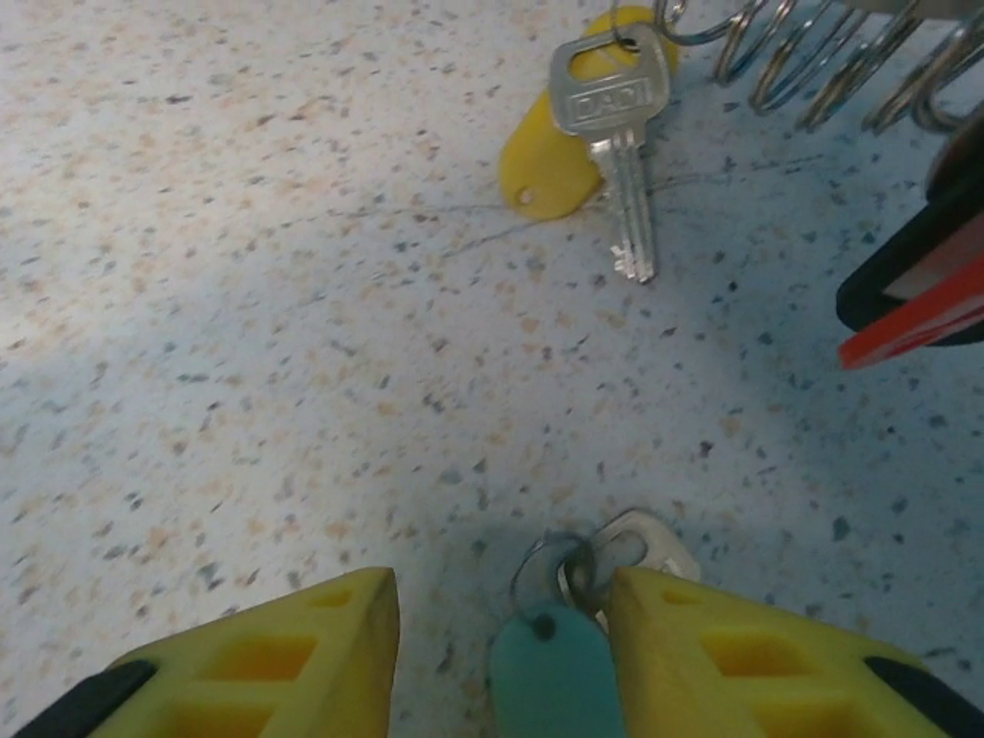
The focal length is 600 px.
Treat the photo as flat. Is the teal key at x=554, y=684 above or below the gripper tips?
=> The teal key at x=554, y=684 appears below the gripper tips in the photo.
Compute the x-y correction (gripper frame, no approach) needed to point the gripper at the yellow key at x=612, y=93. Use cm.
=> Move the gripper 2.1 centimeters right and 7.0 centimeters up.
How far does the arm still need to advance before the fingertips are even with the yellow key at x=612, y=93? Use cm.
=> About 5.8 centimeters.
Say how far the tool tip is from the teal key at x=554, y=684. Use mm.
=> approx 25 millimeters
